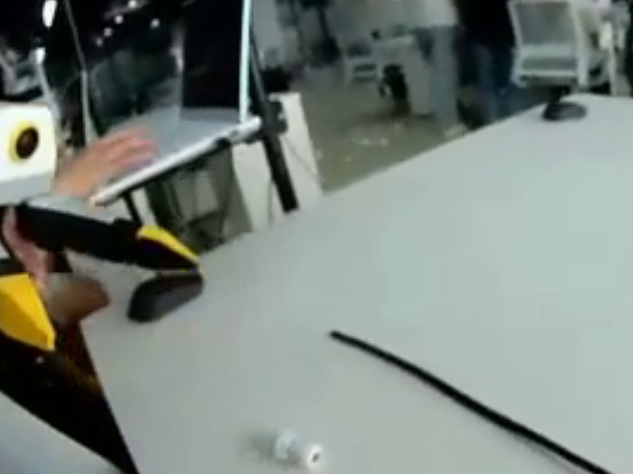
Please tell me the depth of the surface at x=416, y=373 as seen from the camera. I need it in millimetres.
365 mm
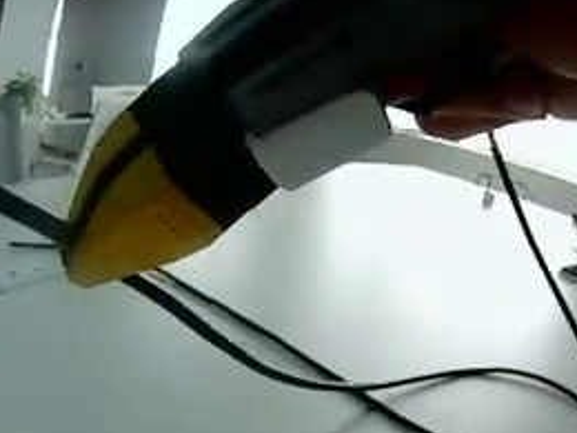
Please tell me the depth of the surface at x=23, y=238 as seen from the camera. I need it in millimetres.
619 mm
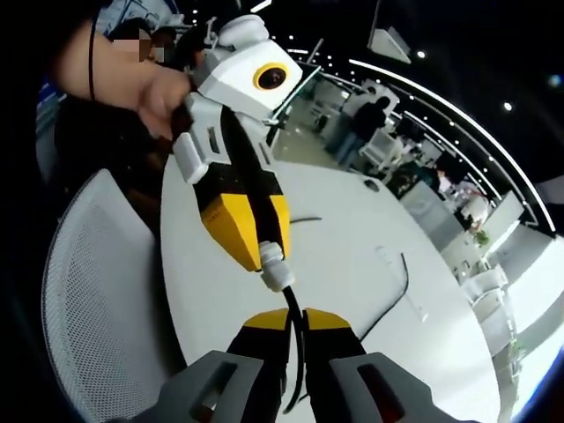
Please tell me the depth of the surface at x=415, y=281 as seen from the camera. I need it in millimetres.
534 mm
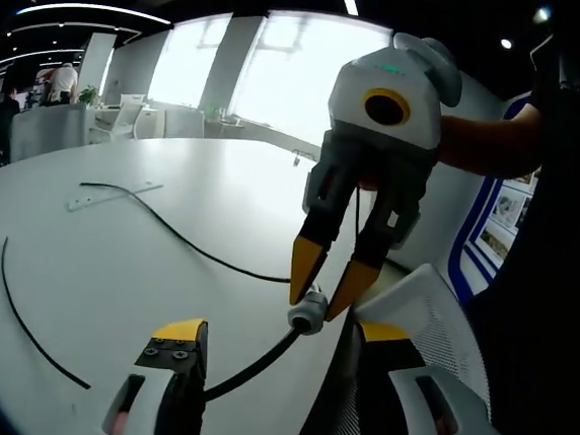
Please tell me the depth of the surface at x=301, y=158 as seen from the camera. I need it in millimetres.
1892 mm
